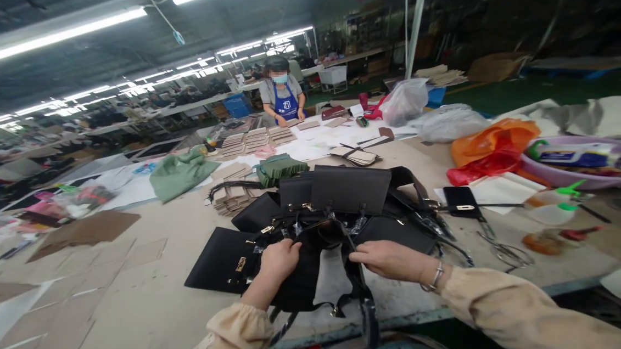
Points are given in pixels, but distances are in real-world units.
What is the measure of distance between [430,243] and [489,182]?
42.7cm

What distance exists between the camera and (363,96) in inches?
57.33

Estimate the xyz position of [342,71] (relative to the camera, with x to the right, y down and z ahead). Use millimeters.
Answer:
(665, -2958, 3813)

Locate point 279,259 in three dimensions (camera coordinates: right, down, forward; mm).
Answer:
(-62, 220, 323)

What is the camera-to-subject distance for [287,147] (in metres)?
1.297

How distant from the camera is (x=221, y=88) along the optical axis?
418.5 cm

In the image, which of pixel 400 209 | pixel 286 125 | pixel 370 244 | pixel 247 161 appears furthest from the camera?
pixel 286 125

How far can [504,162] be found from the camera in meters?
0.697

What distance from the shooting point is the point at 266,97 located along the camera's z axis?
1511mm

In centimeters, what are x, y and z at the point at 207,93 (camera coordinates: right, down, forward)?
(-251.7, -260.4, 404.3)

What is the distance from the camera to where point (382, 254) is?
0.305 metres

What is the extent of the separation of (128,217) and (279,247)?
1.218 m

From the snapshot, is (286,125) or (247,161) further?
(286,125)

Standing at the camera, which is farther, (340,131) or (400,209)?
(340,131)

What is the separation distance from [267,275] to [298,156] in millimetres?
921

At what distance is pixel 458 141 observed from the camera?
2.802 ft

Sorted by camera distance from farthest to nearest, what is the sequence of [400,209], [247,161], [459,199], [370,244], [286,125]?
[286,125] → [247,161] → [459,199] → [400,209] → [370,244]

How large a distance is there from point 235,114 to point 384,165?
407.2 cm

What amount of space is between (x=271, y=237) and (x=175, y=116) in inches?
271.19

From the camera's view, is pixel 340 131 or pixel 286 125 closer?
pixel 340 131

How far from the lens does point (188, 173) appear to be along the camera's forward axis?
1.127 meters

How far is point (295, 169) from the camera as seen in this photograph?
88.1cm

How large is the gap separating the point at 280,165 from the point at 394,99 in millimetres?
920
